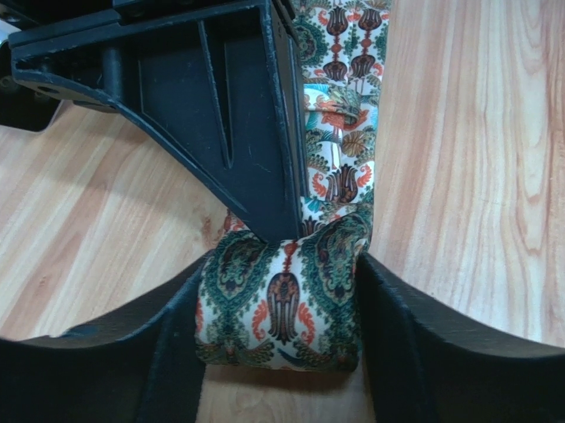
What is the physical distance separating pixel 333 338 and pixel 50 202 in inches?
5.94

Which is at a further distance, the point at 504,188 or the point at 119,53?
the point at 504,188

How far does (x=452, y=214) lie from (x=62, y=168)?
0.186 metres

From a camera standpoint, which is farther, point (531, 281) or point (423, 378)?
point (531, 281)

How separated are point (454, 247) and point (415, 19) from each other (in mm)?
142

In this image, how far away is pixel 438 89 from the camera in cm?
19.2

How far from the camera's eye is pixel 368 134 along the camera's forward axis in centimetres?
16.8

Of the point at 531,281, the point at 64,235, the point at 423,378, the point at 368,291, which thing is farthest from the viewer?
the point at 64,235

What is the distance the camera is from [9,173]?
19.4 cm

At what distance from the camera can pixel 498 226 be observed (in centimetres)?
15.5

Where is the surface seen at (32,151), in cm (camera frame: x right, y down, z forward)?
(-13.0, -3.1, 19.9)

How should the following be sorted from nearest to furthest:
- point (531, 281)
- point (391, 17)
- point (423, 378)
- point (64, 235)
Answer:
point (423, 378), point (531, 281), point (64, 235), point (391, 17)

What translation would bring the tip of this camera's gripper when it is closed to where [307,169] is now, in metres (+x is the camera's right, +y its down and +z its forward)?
(0.008, -0.037, 0.003)

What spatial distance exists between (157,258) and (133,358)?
101 millimetres

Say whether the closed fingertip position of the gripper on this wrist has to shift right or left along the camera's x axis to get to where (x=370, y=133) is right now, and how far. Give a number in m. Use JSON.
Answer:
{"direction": "right", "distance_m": 0.037}

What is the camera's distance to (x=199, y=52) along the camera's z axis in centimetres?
13.4

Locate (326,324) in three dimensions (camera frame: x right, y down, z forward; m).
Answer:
(0.013, 0.033, 0.110)

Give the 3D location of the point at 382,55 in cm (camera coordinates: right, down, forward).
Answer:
(4.9, -7.7, 18.9)

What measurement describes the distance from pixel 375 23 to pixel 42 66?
151 millimetres

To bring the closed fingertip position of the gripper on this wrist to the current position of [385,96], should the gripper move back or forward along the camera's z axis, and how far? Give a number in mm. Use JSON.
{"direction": "forward", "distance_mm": 45}

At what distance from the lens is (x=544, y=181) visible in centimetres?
16.2

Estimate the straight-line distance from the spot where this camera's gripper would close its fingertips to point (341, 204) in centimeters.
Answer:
3.1

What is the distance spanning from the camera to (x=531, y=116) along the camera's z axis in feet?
0.587

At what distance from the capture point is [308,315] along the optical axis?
11.2 cm

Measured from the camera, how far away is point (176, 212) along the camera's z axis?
0.173 meters

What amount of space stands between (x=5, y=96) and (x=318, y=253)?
0.163 metres

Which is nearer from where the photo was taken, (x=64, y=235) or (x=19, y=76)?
(x=19, y=76)
